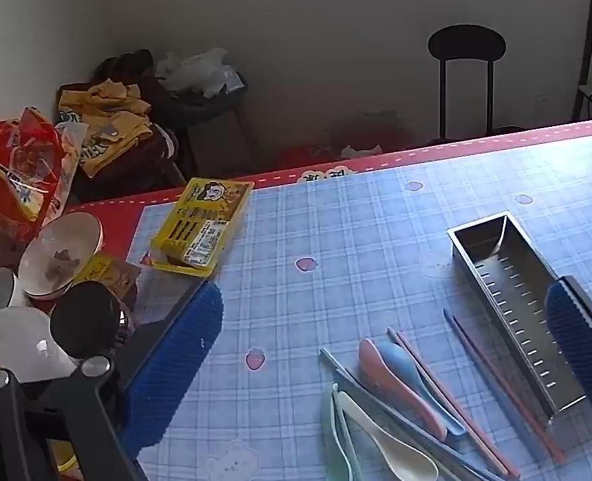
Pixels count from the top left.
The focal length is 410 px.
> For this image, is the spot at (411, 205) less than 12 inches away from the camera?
no
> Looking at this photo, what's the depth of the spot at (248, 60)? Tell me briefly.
About 49.6 inches from the camera.
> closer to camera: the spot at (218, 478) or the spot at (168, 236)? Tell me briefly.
The spot at (218, 478), it seems.
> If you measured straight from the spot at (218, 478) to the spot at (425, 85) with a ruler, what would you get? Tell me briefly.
Straight line: 53.4 inches.
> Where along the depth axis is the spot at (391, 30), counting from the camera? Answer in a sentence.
It's roughly 46.6 inches from the lens.
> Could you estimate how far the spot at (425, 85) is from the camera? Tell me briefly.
Around 51.9 inches.
